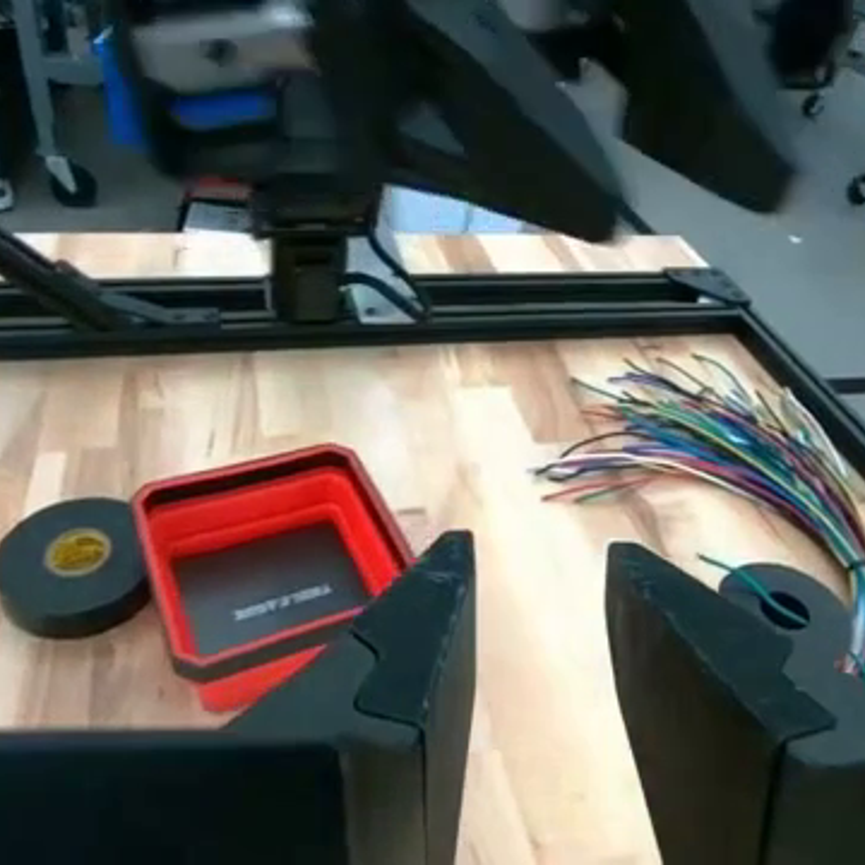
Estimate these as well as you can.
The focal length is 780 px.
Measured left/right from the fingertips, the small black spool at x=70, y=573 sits 8.1 inches to the left.
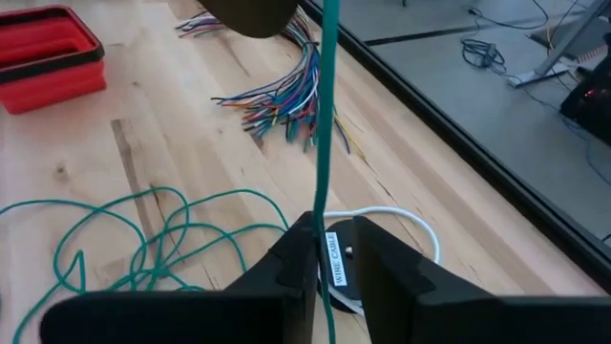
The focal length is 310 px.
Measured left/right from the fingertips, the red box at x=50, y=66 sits 10.5 inches to the left.
